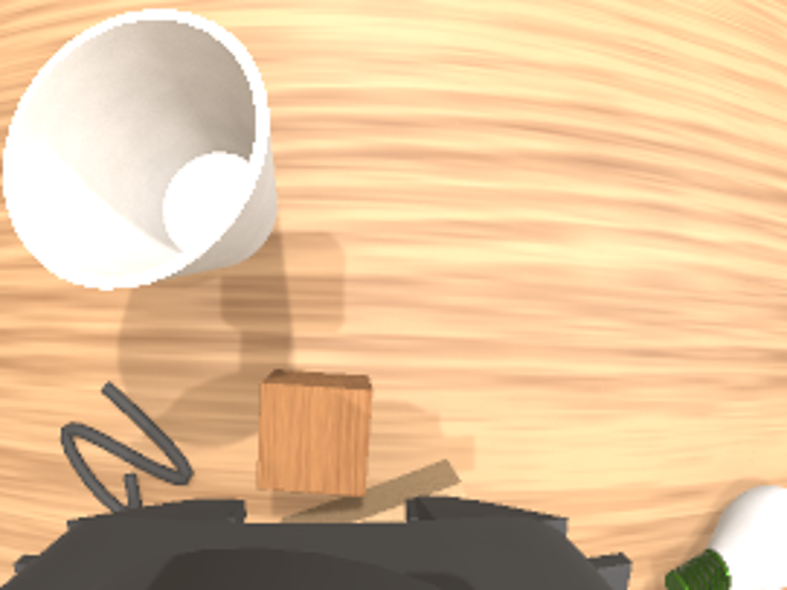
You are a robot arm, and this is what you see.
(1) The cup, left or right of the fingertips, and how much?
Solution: 71 mm left
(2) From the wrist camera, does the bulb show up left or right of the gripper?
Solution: right
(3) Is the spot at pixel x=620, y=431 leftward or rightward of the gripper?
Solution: right
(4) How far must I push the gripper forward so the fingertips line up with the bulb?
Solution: 40 mm
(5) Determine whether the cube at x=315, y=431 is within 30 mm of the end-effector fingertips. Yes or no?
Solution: no
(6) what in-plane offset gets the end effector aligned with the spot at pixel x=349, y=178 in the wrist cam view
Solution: 6 mm right and 109 mm up
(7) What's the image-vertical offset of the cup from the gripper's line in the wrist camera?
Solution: 115 mm up
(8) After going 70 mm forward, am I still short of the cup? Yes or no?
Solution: no
